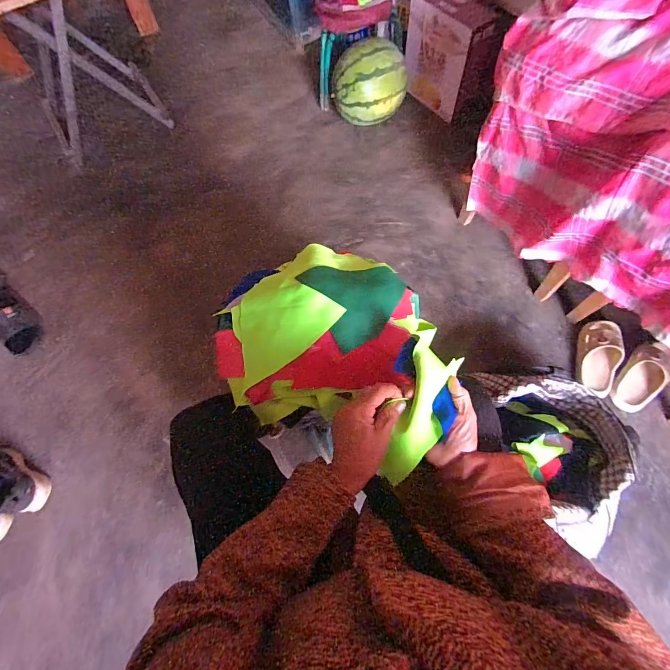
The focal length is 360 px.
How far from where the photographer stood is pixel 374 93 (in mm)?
1210

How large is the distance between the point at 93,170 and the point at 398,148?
1070 millimetres

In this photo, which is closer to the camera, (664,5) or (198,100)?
(664,5)

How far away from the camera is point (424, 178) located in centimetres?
121.9

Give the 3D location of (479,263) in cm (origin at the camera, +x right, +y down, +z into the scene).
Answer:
(43.6, -21.7, 108.9)

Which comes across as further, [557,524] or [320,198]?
[320,198]

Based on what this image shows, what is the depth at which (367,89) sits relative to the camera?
1194 millimetres

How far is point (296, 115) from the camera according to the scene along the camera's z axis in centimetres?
141.5

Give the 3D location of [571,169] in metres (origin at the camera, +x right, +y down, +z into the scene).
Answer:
(0.494, -0.346, 0.750)

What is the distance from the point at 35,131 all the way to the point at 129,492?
59.06 inches

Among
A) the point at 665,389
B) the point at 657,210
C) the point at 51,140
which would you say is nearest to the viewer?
the point at 657,210

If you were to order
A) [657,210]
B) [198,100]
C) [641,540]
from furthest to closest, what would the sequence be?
[198,100], [641,540], [657,210]

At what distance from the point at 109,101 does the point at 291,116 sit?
63.6cm

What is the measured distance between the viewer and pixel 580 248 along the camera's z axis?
0.762 m

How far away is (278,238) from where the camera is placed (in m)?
1.224

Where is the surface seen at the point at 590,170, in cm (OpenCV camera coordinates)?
(50.6, -32.5, 71.2)

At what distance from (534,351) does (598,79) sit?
62.3 centimetres

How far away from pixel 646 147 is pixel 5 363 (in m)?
1.626

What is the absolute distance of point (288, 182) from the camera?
1.296 meters

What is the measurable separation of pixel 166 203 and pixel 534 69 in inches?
44.02

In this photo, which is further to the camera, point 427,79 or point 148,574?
point 427,79

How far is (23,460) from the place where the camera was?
2.983 ft

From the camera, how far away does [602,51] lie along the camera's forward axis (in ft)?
2.134
